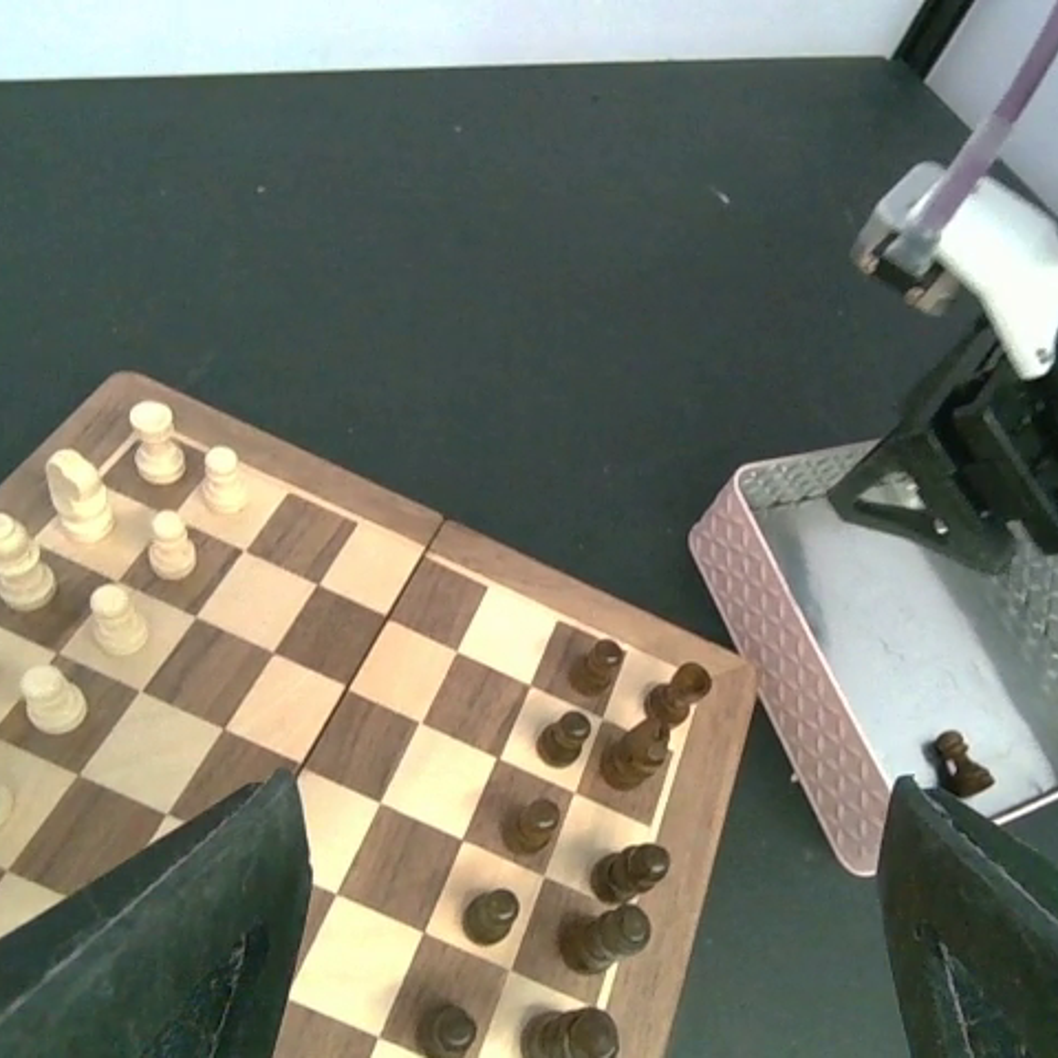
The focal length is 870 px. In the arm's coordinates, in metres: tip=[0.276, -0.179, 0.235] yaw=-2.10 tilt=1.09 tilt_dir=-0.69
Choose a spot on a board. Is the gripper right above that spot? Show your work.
Board: at (391, 640)
Spot straight below the gripper: (402, 1023)
Offset right in the picture ≈ -0.020 m
Offset up in the picture ≈ 0.121 m
Picture right, in the arm's axes = (cos(yaw), sin(yaw)) = (cos(-2.10), sin(-2.10)) = (-0.505, -0.863)
Picture up, in the arm's axes = (-sin(yaw), cos(yaw)) = (0.863, -0.505)
Move = offset right * picture right + offset up * picture up = -0.020 * (-0.505, -0.863) + 0.121 * (0.863, -0.505) = (0.115, -0.044) m
Target = tip + move = (0.276, -0.179) + (0.115, -0.044) = (0.391, -0.223) m
Distance to move = sqrt(0.115^2 + (-0.044)^2) = 0.123 m
Lined up (within 0.02 m)? 0.123 >= 0.02, so no
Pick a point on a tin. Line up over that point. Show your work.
Tin: at (776, 662)
Spot straight below the gripper: (402, 1023)
Offset right in the picture ≈ 0.136 m
Offset up in the picture ≈ 0.136 m
Picture right, in the arm's axes = (cos(yaw), sin(yaw)) = (cos(-2.10), sin(-2.10)) = (-0.505, -0.863)
Picture up, in the arm's axes = (-sin(yaw), cos(yaw)) = (0.863, -0.505)
Move = offset right * picture right + offset up * picture up = 0.136 * (-0.505, -0.863) + 0.136 * (0.863, -0.505) = (0.049, -0.186) m
Target = tip + move = (0.276, -0.179) + (0.049, -0.186) = (0.325, -0.365) m
Distance to move = sqrt(0.049^2 + (-0.186)^2) = 0.192 m
Lined up already (within 0.02 m)? 0.192 >= 0.02, so no
